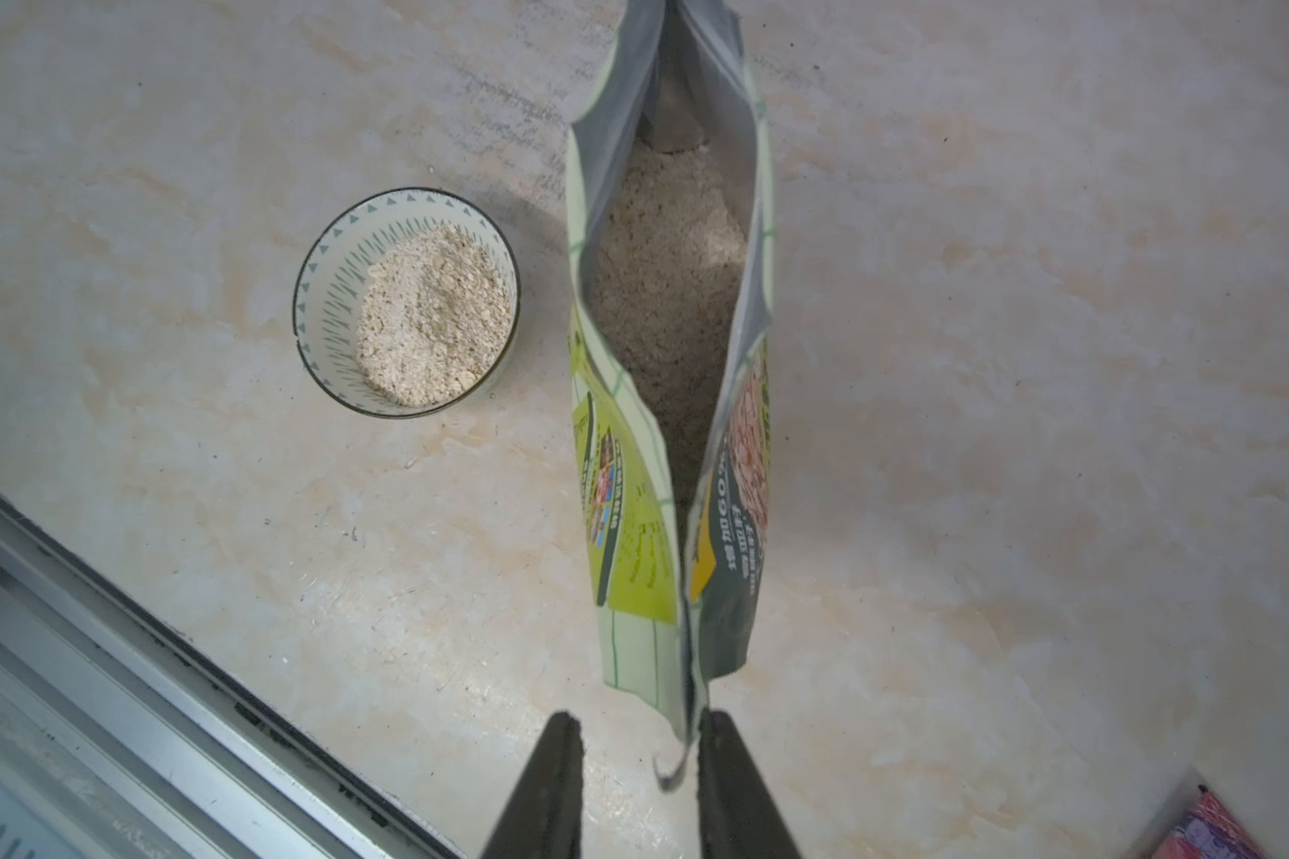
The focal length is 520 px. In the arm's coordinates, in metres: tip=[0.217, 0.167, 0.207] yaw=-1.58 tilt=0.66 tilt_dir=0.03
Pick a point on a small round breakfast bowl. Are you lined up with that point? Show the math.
Small round breakfast bowl: at (384, 219)
Going straight down, the gripper lands at: (665, 595)
Offset right in the image ≈ -0.150 m
Offset up in the image ≈ 0.185 m
Image right, in the arm's axes = (cos(yaw), sin(yaw)) = (cos(-1.58), sin(-1.58)) = (-0.009, -1.000)
Image up, in the arm's axes = (-sin(yaw), cos(yaw)) = (1.000, -0.009)
Move = offset right * image right + offset up * image up = -0.150 * (-0.009, -1.000) + 0.185 * (1.000, -0.009) = (0.186, 0.148) m
Target = tip + move = (0.217, 0.167) + (0.186, 0.148) = (0.403, 0.315) m
Distance to move = sqrt(0.186^2 + 0.148^2) = 0.238 m
Lined up (within 0.02 m)? 0.238 >= 0.02, so no
